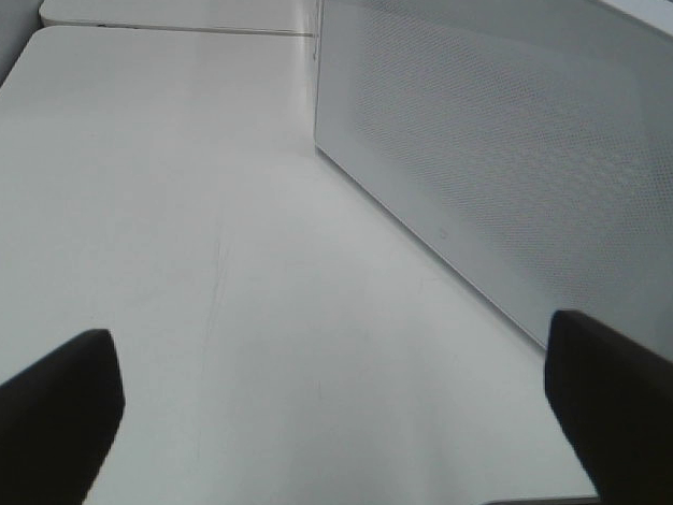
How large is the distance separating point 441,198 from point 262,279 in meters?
0.168

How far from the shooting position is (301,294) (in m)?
0.457

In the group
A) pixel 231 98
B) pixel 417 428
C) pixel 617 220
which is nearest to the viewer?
pixel 617 220

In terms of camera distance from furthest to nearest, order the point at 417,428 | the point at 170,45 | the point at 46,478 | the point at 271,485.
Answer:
1. the point at 170,45
2. the point at 417,428
3. the point at 271,485
4. the point at 46,478

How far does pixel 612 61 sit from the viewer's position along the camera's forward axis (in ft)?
0.912

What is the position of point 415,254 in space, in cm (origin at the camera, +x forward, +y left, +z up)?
(49.3, -7.3, -0.1)

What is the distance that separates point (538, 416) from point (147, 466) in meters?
0.280

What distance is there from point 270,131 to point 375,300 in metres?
0.243

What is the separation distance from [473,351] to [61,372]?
0.377 metres

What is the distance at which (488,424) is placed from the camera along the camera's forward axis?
0.399 meters

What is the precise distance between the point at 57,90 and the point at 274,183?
289 millimetres

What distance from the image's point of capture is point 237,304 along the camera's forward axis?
447 mm

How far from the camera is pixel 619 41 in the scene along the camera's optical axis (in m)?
0.270

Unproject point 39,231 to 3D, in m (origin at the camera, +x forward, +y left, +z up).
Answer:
(0.480, 0.267, 0.019)

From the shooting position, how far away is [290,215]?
513 mm

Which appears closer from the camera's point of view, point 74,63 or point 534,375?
point 534,375

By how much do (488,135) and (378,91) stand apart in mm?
110

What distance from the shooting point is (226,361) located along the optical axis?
415 mm

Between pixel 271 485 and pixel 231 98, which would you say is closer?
pixel 271 485

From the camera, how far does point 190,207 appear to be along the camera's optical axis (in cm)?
51.0

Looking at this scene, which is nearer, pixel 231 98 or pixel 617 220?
pixel 617 220

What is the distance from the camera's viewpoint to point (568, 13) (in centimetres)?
28.4

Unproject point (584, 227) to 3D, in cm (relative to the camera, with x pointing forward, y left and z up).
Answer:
(34.2, -15.9, 1.6)
